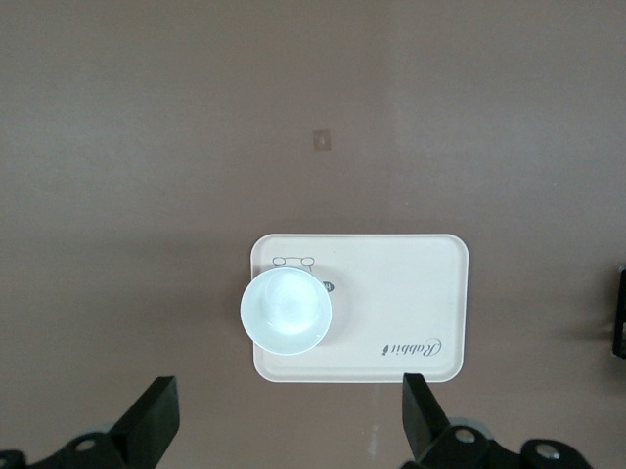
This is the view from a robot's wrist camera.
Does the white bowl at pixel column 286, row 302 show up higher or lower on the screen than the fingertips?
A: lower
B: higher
B
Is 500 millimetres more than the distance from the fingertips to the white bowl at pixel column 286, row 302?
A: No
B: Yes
B
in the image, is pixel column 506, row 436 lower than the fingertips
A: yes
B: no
A
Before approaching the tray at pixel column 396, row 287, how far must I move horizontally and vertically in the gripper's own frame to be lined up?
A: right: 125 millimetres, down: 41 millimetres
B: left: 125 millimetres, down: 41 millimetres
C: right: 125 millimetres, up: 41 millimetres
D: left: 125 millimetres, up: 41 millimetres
A
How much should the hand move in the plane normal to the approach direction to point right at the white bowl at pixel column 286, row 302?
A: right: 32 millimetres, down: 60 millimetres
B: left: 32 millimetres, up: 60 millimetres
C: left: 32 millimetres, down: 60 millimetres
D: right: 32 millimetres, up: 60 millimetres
C
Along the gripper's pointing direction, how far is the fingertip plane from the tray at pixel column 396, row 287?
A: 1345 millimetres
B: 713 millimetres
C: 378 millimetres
C
